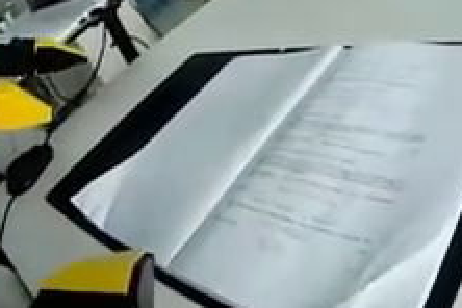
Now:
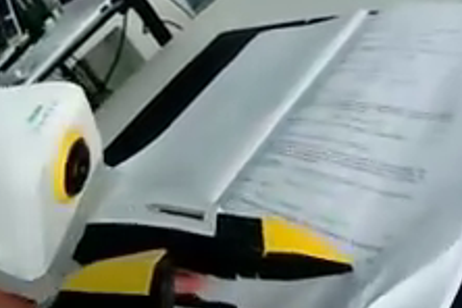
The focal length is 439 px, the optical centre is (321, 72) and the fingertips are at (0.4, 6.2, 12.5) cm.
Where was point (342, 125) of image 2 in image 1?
[326, 143]
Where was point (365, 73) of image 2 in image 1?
[344, 100]
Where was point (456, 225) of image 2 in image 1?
[435, 225]
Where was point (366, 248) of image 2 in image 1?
[357, 241]
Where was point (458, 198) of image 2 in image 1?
[433, 204]
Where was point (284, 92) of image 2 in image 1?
[269, 114]
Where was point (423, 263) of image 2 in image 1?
[409, 253]
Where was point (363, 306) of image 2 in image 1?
[358, 289]
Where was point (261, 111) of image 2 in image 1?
[247, 129]
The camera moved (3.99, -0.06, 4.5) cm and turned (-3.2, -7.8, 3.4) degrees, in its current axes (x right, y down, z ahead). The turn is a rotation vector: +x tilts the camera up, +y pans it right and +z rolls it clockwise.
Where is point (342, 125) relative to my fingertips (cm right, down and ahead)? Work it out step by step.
Same point in image 1: (326, 143)
Lens distortion: small
Corrected for the turn = (326, 143) rotated by (3.2, 7.8, -3.4) degrees = (389, 116)
Parallax in x = 389 − 342 = 47 px
Pixels from centre = 389 − 321 = 68 px
Depth = (focal length × move right − pixels from centre × move ahead) / parallax = (439 × 3.99 − 68 × 4.5) / 47 = (1751.61 − 306) / 47 = 1445.61 / 47 = 30.8 cm
Right of the camera = (x − centre x) × depth / focal length = (342 − 321) × 30.8 / 439 = 1.5 cm
Down from the camera = (y − centre y) × depth / focal length = (125 − 72) × 30.8 / 439 = 3.7 cm
Offset = (right, down, depth) − fingertips = (1.5, 3.7, 30.8) − (0.4, 6.2, 12.5) = (1.1, -2.5, 18.3) cm
Would closing now pinch that exact spot? no
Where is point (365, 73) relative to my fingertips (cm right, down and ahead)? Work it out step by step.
Same point in image 1: (344, 100)
Lens distortion: small
Corrected for the turn = (344, 100) rotated by (3.2, 7.8, -3.4) degrees = (406, 72)
Parallax in x = 406 − 365 = 41 px
Pixels from centre = 406 − 321 = 85 px
Depth = (focal length × move right − pixels from centre × move ahead) / parallax = (439 × 3.99 − 85 × 4.5) / 41 = (1751.61 − 382.5) / 41 = 1369.11 / 41 = 33.4 cm
Right of the camera = (x − centre x) × depth / focal length = (365 − 321) × 33.4 / 439 = 3.3 cm
Down from the camera = (y − centre y) × depth / focal length = (73 − 72) × 33.4 / 439 = 0.1 cm
Offset = (right, down, depth) − fingertips = (3.3, 0.1, 33.4) − (0.4, 6.2, 12.5) = (2.9, -6.1, 20.9) cm
Would closing now pinch that exact spot? no
